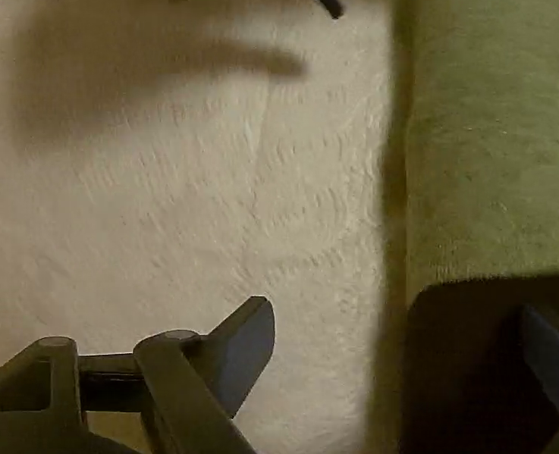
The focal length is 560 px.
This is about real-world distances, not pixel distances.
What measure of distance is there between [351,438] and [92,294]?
0.102 m

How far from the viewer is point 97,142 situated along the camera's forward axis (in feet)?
0.679

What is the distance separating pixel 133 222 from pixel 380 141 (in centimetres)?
10.3

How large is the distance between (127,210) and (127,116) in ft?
0.124

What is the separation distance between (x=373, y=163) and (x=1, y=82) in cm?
15.7

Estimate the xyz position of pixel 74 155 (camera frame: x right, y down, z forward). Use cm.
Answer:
(-7.8, -2.5, 20.4)

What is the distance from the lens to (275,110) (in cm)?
22.4

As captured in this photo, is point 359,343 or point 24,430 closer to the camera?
point 24,430

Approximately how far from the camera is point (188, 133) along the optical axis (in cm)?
21.5

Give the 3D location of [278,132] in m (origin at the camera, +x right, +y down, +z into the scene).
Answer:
(-0.001, -0.037, 0.222)

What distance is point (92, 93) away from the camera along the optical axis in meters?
0.212

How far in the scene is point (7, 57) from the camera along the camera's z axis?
21.1cm

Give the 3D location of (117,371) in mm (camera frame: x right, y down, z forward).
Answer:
(-27, 24, 90)

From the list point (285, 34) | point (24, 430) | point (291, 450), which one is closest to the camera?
point (24, 430)

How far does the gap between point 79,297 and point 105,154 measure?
0.054m

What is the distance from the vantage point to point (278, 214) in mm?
211

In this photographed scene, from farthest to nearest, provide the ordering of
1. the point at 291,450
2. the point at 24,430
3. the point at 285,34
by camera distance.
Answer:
the point at 285,34 > the point at 291,450 > the point at 24,430

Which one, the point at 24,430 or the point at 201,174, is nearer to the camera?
the point at 24,430

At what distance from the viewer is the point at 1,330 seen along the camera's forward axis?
180 millimetres

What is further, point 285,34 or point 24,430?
point 285,34

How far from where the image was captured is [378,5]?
251mm

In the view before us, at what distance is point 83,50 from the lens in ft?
0.714

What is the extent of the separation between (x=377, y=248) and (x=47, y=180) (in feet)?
0.416
